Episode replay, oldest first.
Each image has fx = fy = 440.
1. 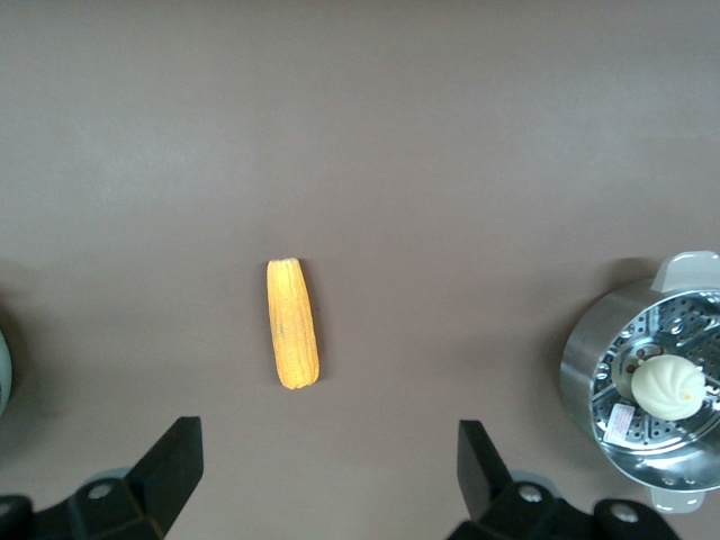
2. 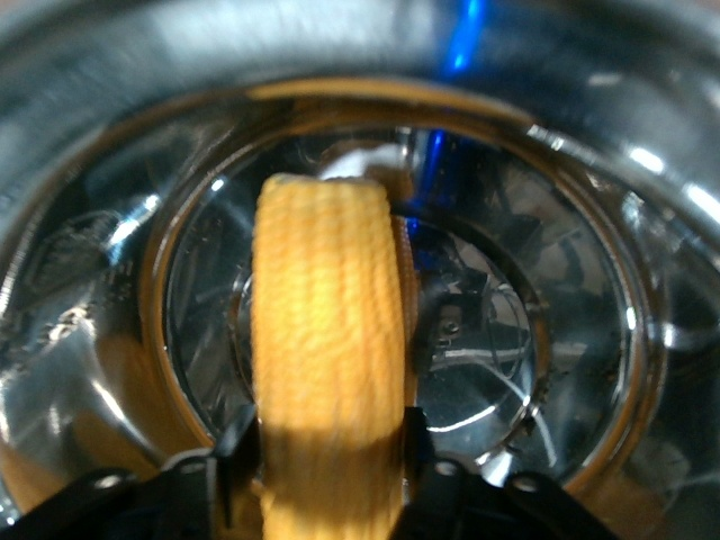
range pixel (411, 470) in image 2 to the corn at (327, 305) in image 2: 5.4 cm
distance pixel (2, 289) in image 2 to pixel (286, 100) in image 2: 13.9 cm
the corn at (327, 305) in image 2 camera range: 13.4 cm
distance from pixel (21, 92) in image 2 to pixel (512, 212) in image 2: 19.6 cm
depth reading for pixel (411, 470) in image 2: 12.5 cm
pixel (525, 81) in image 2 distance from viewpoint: 14.8 cm
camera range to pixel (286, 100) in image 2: 16.7 cm
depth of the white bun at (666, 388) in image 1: 49.4 cm
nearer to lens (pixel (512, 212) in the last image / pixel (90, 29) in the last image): pixel (90, 29) in the last image
